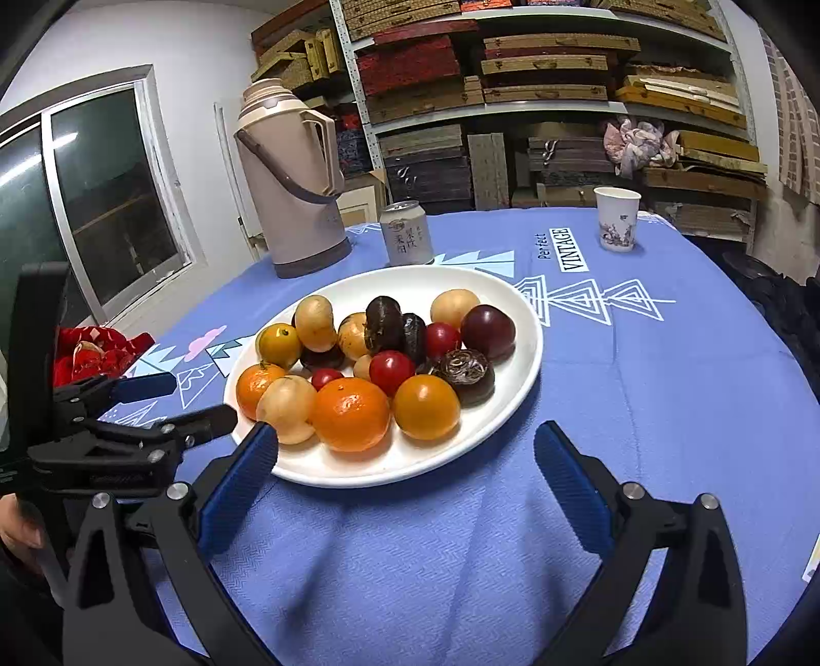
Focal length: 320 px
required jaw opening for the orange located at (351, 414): 4.6 centimetres.
